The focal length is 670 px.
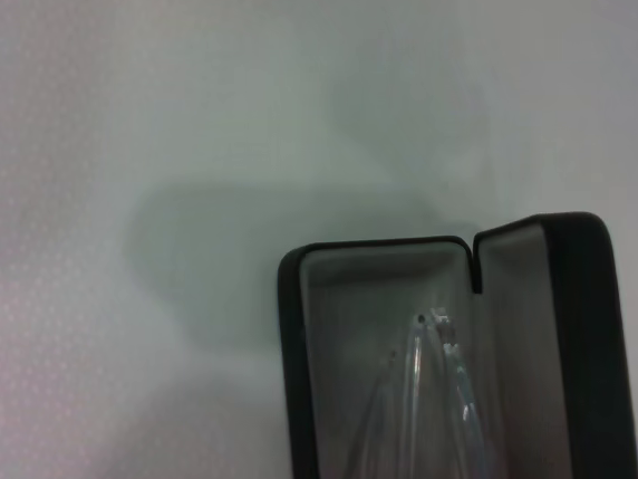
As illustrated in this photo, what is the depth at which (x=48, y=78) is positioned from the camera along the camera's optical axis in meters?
0.17

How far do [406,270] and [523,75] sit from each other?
0.09 meters

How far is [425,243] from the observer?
0.700 ft

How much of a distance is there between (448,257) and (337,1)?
0.09 meters

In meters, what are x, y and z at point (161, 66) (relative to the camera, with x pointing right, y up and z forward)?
(-0.044, 0.048, 0.187)

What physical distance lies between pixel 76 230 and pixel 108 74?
0.140 feet

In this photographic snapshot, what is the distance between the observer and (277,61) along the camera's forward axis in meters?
0.20

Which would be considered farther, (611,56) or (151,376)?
(611,56)

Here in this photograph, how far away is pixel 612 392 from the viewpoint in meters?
0.16

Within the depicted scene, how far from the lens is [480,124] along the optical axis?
238 millimetres

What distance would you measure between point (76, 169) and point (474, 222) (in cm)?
13.1

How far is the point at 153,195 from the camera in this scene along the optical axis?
7.21 inches

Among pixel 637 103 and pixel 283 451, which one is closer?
pixel 283 451

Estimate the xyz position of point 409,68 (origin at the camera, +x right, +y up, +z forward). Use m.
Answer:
(0.030, 0.057, 0.226)

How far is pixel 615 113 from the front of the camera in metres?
0.27

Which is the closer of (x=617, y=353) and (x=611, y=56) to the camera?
(x=617, y=353)

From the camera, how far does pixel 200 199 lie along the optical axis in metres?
0.19
